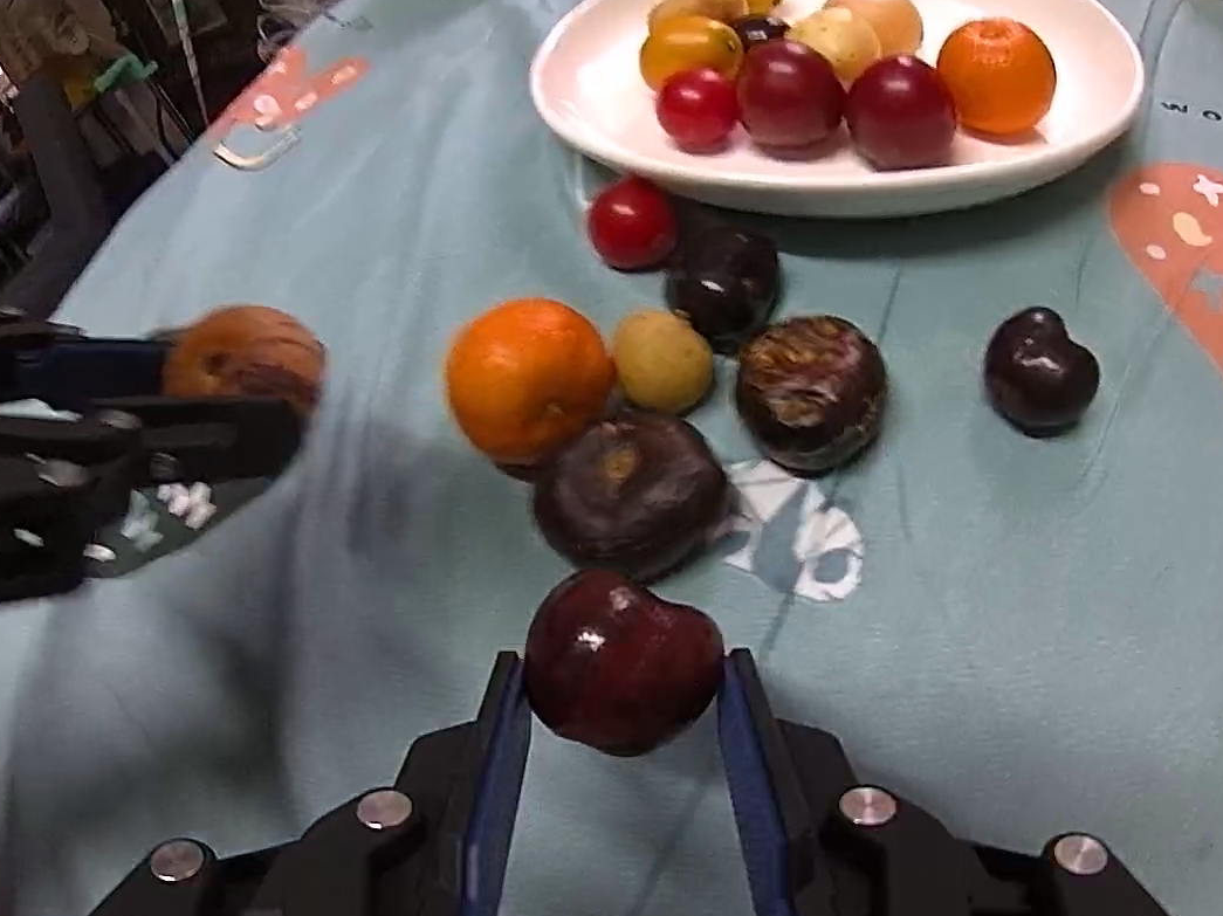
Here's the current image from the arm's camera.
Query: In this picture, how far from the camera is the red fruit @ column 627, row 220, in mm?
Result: 219 mm
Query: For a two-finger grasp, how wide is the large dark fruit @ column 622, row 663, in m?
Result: 0.03 m
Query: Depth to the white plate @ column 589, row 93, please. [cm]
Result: 28 cm
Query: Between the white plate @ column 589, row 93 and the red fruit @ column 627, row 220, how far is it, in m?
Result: 0.10 m
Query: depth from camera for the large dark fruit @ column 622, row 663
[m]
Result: 0.11 m
